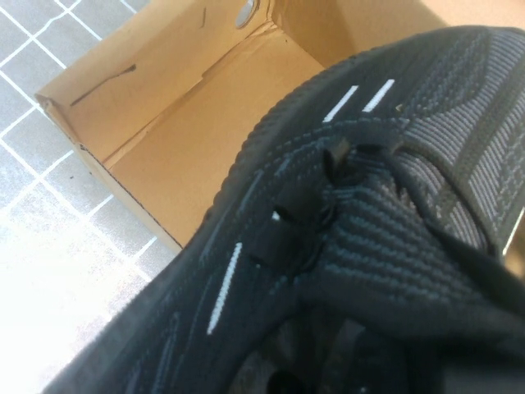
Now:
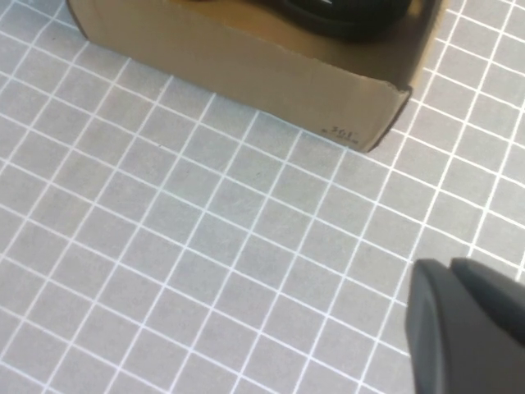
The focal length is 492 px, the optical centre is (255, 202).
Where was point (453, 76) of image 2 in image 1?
out of view
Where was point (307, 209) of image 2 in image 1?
out of view
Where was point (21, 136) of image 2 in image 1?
out of view
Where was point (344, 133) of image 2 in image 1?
out of view
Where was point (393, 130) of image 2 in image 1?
out of view
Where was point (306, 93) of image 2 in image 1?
out of view
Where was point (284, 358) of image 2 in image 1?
out of view
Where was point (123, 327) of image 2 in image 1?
out of view
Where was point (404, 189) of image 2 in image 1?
out of view
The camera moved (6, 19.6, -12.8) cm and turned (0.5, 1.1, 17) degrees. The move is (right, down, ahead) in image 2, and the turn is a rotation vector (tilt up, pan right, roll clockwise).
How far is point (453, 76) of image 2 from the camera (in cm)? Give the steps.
Same point in image 1: out of view, so can't triangulate
Depth by eye ≈ 51.5 cm
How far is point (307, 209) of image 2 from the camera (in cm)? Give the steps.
Same point in image 1: out of view, so can't triangulate
Depth by eye ≈ 47.0 cm
